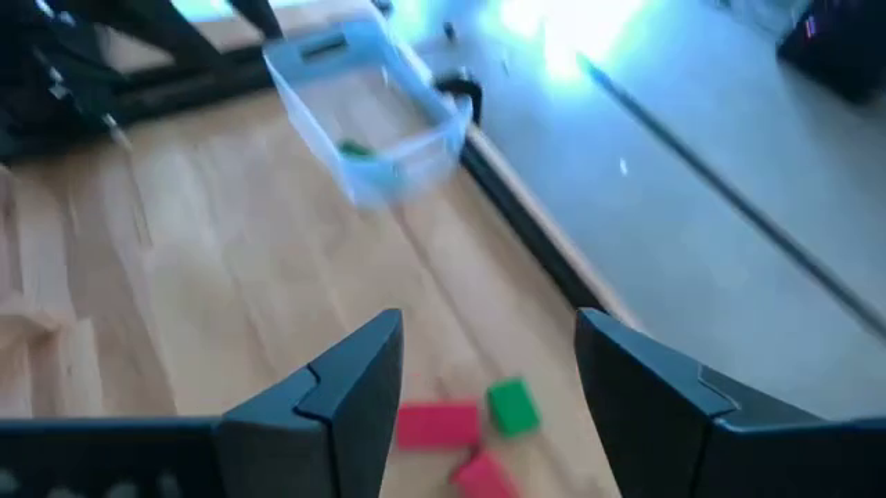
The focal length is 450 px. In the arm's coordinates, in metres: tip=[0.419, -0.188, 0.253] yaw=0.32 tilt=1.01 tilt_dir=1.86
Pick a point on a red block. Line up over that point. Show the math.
Red block: pixel (438, 426)
Spot straight below the gripper: (444, 496)
Error right in the picture ≈ -0.006 m
Error up in the picture ≈ 0.044 m
Picture right, in the arm's axes = (cos(yaw), sin(yaw)) = (cos(0.32), sin(0.32)) = (0.949, 0.315)
Picture up, in the arm's axes = (-sin(yaw), cos(yaw)) = (-0.315, 0.949)
Move = error right · picture right + error up · picture up = -0.006 · (0.949, 0.315) + 0.044 · (-0.315, 0.949) = (-0.020, 0.040) m
New position = tip + move = (0.419, -0.188) + (-0.020, 0.040) = (0.399, -0.148) m
Length of the move = √((-0.020)² + 0.040²) = 0.045 m
Lined up already (within 0.02 m)? 0.045 ≥ 0.02, so no
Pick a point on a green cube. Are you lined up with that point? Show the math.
Green cube: pixel (508, 399)
Spot straight below the gripper: (444, 496)
Error right in the picture ≈ 0.046 m
Error up in the picture ≈ 0.063 m
Picture right, in the arm's axes = (cos(yaw), sin(yaw)) = (cos(0.32), sin(0.32)) = (0.949, 0.315)
Picture up, in the arm's axes = (-sin(yaw), cos(yaw)) = (-0.315, 0.949)
Move = error right · picture right + error up · picture up = 0.046 · (0.949, 0.315) + 0.063 · (-0.315, 0.949) = (0.024, 0.074) m
New position = tip + move = (0.419, -0.188) + (0.024, 0.074) = (0.443, -0.114) m
Length of the move = √(0.024² + 0.074²) = 0.078 m
Lined up (within 0.02 m)? 0.078 ≥ 0.02, so no
